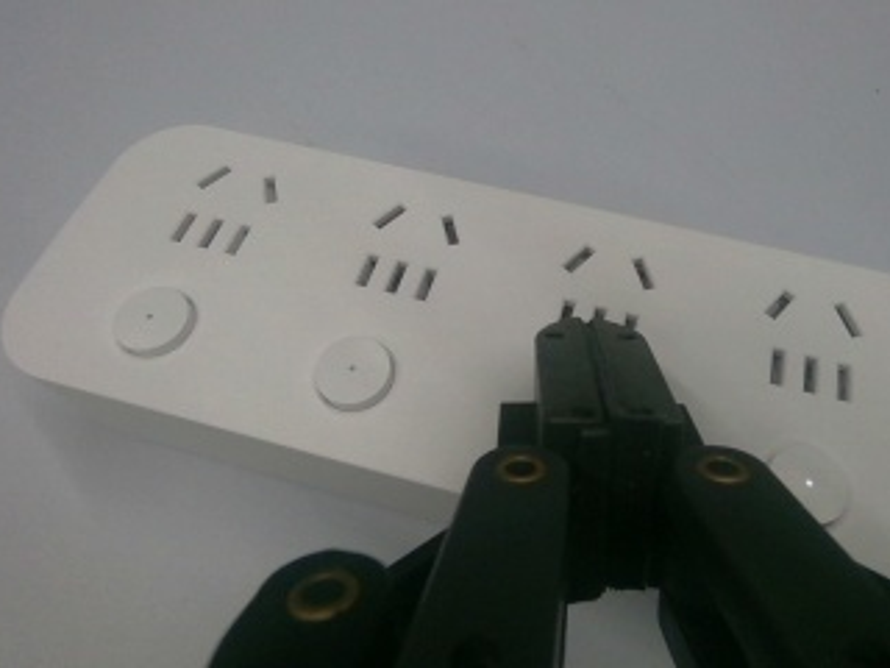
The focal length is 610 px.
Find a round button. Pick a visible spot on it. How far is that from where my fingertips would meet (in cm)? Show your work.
Where the fingertips would meet: pixel (567, 369), depth ≈ 11.2 cm
Round button: pixel (157, 313), depth ≈ 11.8 cm
Ahead = object depth - fingertip depth = 11.8 - 11.2 = 0.6 cm
Right of the fingertips ≈ -8.0 cm
Down from the fingertips ≈ -1.1 cm
Distance = √(ahead² + right² + down²) = √(0.6² + (-8.0)² + (-1.1)²) = 8.1 cm
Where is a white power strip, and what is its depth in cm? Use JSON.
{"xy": [285, 301], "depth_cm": 12.1}
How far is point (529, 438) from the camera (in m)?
0.083
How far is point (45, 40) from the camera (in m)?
0.203
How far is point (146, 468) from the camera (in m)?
0.137
